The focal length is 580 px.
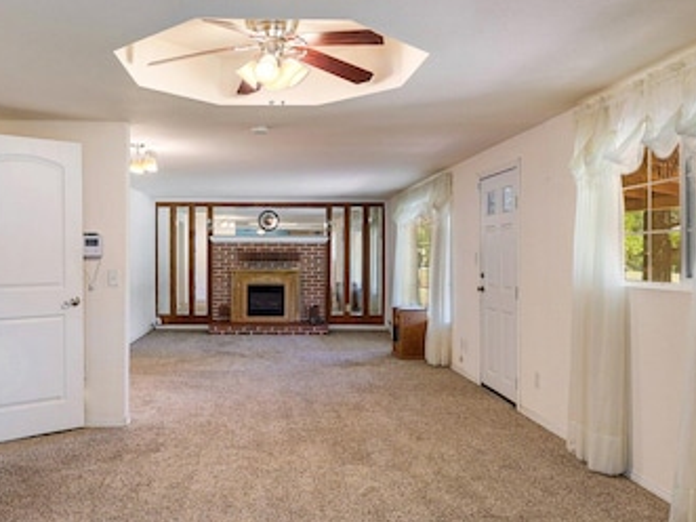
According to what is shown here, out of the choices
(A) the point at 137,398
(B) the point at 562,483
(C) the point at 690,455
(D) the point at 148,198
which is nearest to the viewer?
(C) the point at 690,455

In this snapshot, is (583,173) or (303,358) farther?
(303,358)

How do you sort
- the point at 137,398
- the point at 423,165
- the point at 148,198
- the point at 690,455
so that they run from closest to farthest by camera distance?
the point at 690,455
the point at 137,398
the point at 423,165
the point at 148,198

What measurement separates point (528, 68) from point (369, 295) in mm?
6891

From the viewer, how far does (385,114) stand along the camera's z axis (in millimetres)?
3764

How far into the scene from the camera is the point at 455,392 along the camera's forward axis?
5349mm

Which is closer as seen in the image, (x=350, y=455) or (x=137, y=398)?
(x=350, y=455)

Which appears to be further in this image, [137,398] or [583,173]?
[137,398]

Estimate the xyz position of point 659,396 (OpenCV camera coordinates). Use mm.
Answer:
(1518, 670, 3148)

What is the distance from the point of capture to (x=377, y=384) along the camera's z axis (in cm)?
559

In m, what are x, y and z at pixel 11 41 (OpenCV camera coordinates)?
(-1.45, -0.94, 2.27)

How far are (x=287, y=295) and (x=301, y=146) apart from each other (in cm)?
476

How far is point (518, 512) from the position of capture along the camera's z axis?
2.91m

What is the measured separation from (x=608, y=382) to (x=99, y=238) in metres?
3.33

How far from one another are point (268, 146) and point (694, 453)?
3.54m

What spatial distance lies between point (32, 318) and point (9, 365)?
0.32 meters

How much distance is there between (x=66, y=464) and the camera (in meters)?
3.22

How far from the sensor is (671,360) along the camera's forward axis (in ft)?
10.0

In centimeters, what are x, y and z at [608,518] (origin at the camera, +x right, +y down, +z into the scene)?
(116, 118, 288)

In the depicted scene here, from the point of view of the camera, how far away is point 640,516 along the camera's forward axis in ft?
9.55

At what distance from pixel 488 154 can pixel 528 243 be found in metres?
1.13

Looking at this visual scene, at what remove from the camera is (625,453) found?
3411 mm

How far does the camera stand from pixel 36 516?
2556 mm
